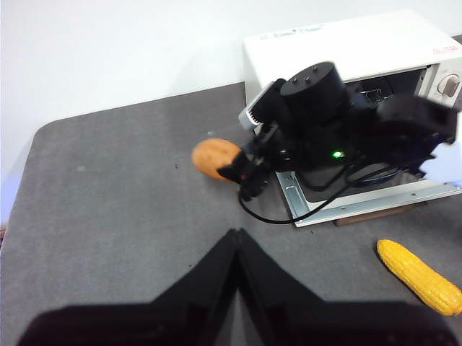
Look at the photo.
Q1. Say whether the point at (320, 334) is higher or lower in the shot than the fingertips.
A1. lower

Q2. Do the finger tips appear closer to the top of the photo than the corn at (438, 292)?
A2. yes

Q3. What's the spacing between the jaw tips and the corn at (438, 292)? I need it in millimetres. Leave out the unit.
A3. 440

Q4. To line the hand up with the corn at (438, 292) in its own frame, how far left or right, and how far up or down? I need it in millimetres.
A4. right by 272 / down by 235

